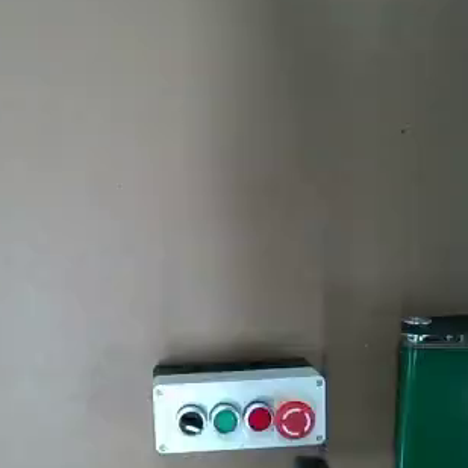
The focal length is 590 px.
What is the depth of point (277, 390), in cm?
57.7
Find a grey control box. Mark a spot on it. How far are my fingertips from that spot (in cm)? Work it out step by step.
Where the fingertips would meet: at (130, 467), depth ~ 15.6 cm
Grey control box: at (238, 405), depth ~ 57.7 cm
Forward = object depth - fingertip depth = 57.7 - 15.6 = 42.1 cm
Right of the fingertips ~ 8.4 cm
Down from the fingertips ~ 7.6 cm
Straight-line distance = sqrt(forward**2 + right**2 + down**2) = sqrt(42.1**2 + 8.4**2 + 7.6**2) = 43.6 cm
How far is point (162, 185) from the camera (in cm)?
61.5
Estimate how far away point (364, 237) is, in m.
0.626
